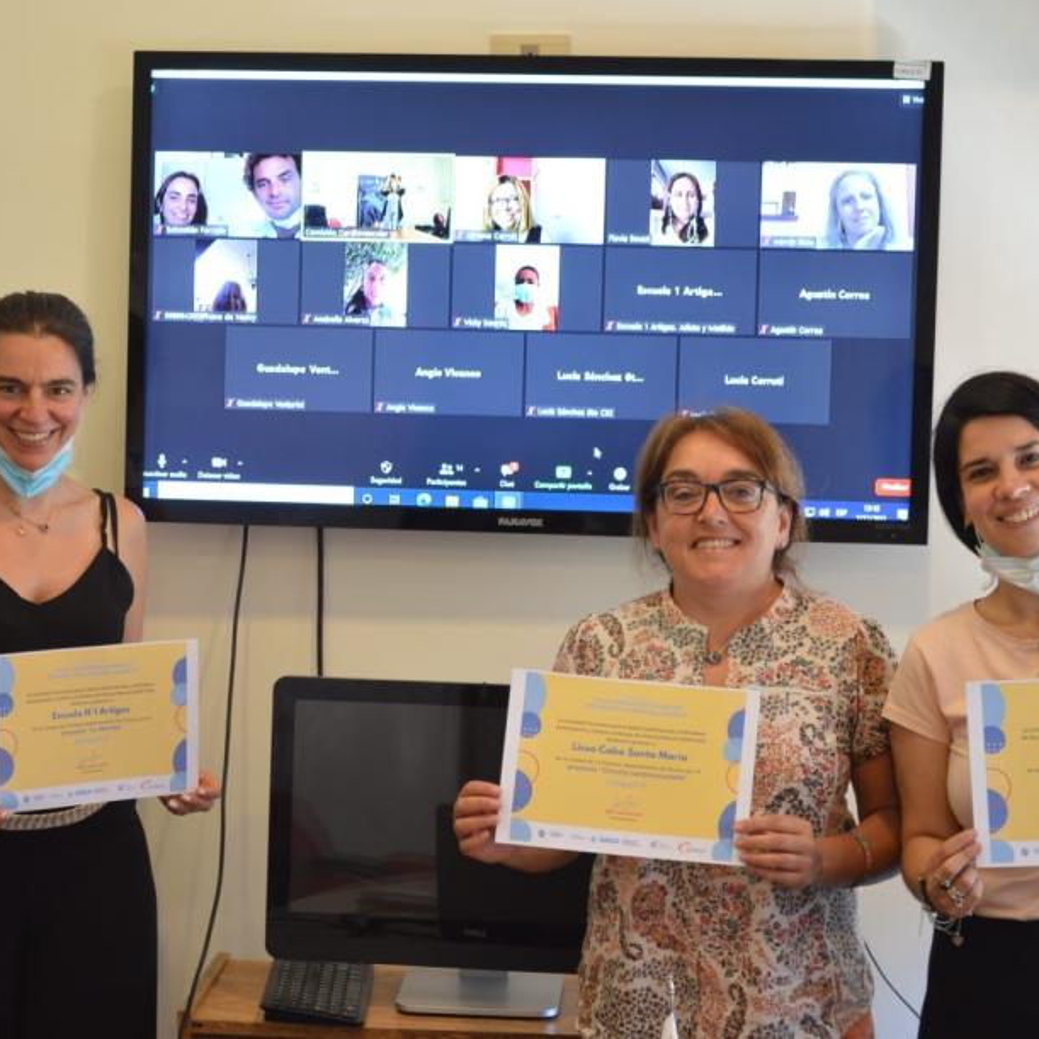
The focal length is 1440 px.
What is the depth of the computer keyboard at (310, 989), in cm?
256.8
